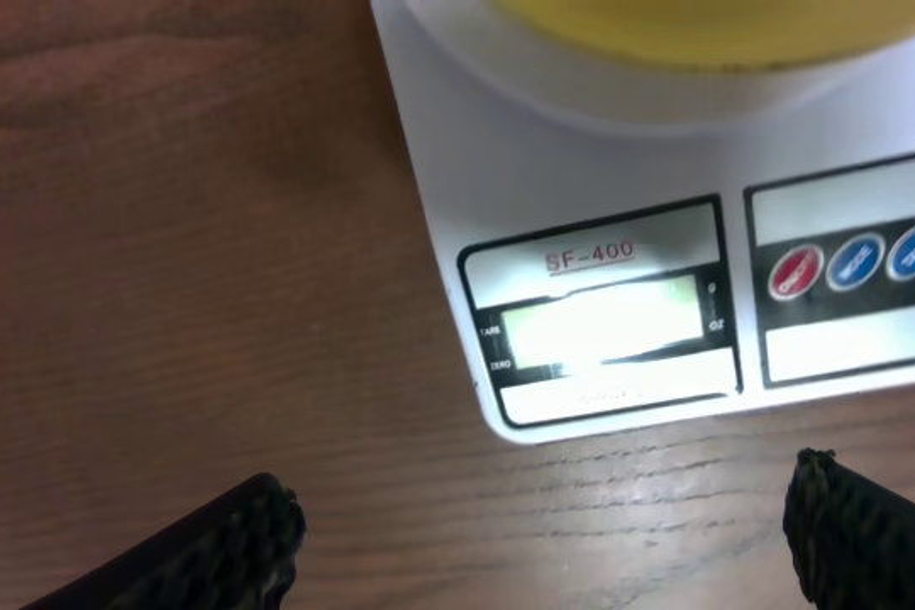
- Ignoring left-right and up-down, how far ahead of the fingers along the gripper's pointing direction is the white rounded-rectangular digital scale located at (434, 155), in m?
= 0.068
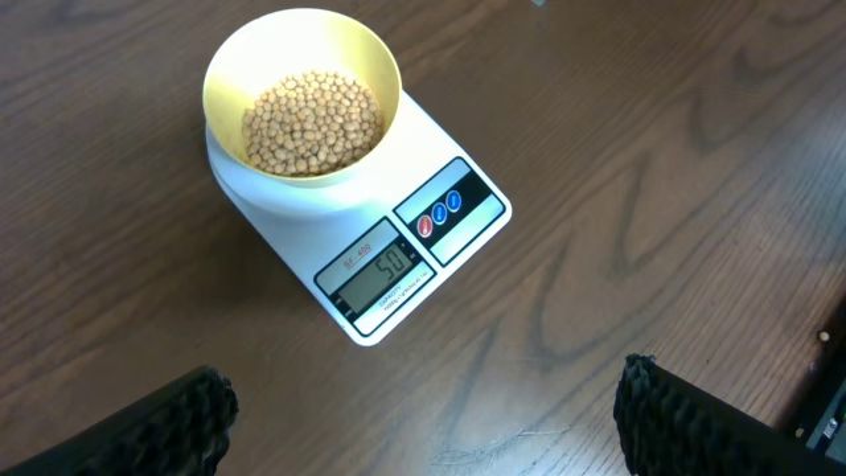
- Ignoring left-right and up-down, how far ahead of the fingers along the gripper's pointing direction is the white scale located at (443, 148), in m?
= 0.253
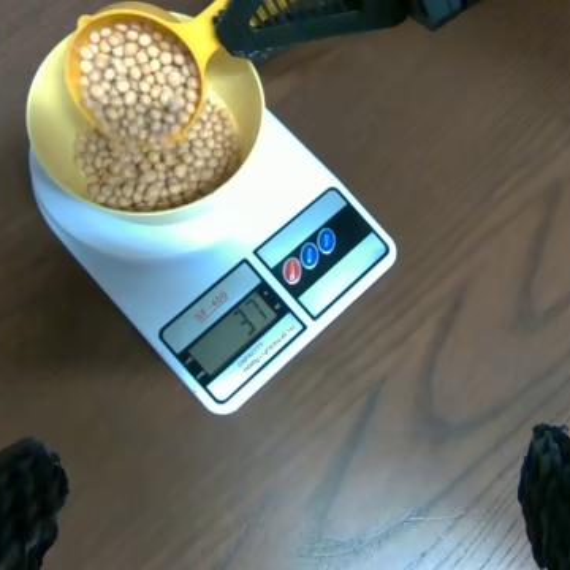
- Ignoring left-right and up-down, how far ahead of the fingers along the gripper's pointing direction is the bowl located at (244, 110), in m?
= 0.233
